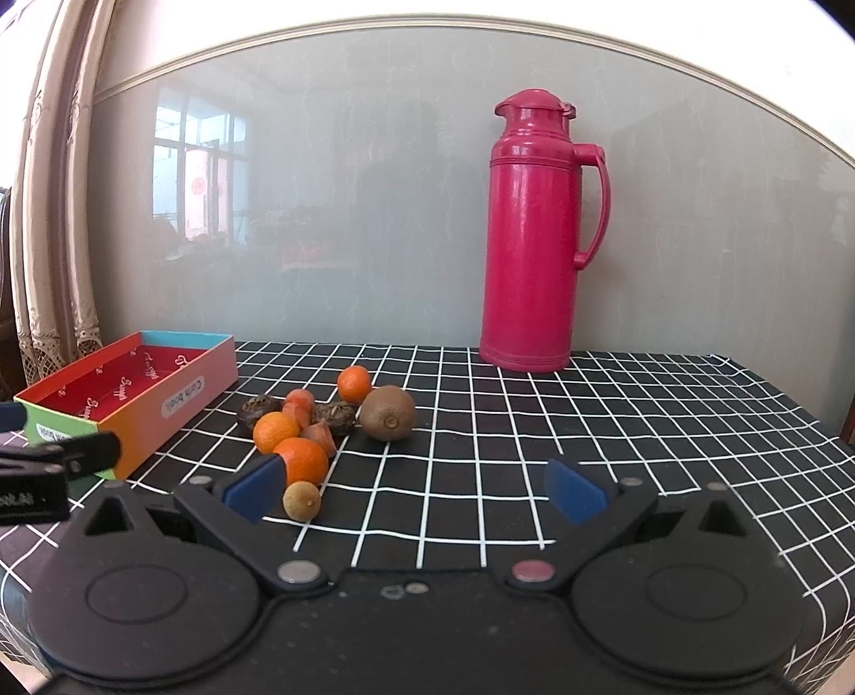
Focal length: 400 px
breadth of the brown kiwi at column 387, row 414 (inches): 2.0
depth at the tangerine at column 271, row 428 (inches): 12.3
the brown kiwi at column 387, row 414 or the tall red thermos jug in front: brown kiwi
